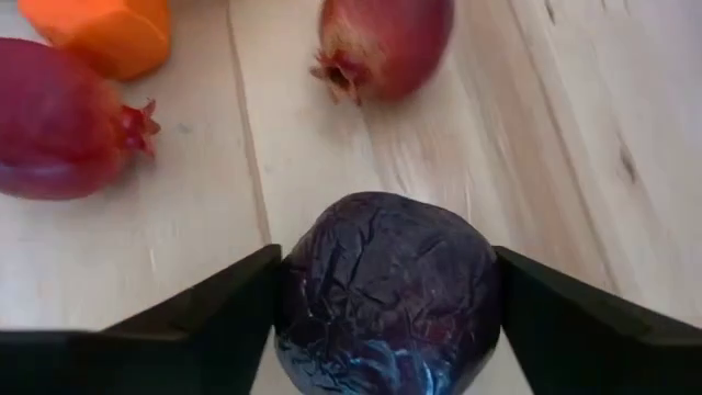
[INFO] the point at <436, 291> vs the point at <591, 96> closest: the point at <436, 291>
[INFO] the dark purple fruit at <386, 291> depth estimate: 8.1 centimeters
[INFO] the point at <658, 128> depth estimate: 14.7 centimeters
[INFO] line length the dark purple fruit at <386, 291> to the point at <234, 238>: 6.9 centimeters
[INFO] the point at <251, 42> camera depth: 14.4 centimeters
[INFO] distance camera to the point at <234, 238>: 12.8 centimeters
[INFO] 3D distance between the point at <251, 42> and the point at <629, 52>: 16.1 centimeters
